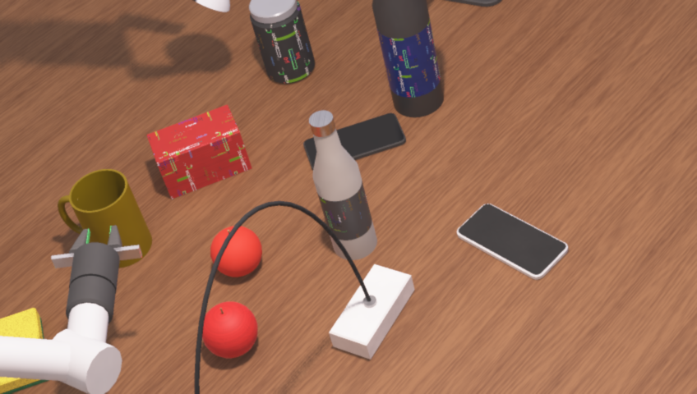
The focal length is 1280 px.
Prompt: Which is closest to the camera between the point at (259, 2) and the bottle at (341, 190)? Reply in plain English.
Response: It's the bottle at (341, 190).

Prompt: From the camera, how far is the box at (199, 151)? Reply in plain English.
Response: Its depth is about 1.82 m.

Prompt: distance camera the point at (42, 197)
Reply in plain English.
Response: Roughly 1.92 m.

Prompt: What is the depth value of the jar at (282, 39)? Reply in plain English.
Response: 1.93 m.

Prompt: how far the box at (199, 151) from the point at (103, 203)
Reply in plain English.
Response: Approximately 0.15 m.

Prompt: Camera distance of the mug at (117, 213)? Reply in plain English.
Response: 1.72 m or so.

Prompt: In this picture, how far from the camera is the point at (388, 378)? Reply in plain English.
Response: 1.56 m or so.

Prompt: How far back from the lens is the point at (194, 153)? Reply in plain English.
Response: The point at (194, 153) sits about 1.82 m away.

